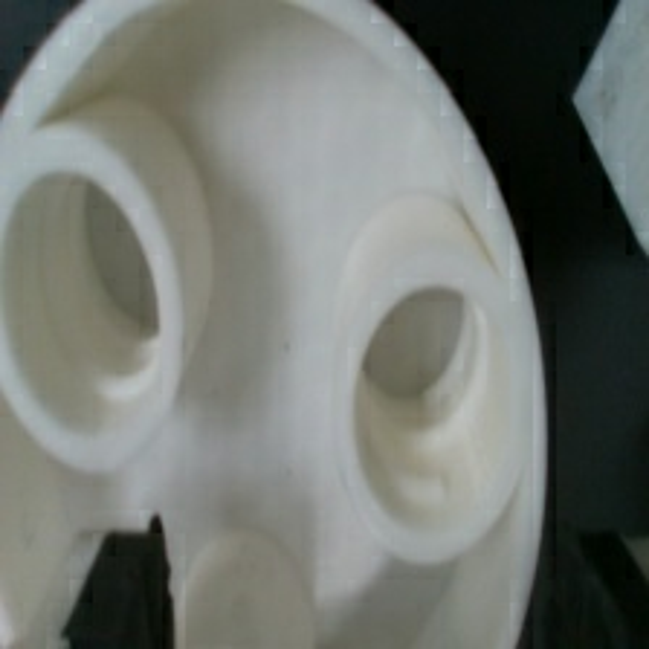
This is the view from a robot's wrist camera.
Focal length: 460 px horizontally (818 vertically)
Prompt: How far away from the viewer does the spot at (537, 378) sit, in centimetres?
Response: around 7.1 cm

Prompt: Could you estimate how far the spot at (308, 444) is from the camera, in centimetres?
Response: around 9.8 cm

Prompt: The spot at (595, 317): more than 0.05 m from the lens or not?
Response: yes

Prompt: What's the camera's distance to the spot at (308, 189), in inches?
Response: around 3.4 in

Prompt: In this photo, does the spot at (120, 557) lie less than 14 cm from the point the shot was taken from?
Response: yes

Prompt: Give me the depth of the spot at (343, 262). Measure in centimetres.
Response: around 8.9 cm

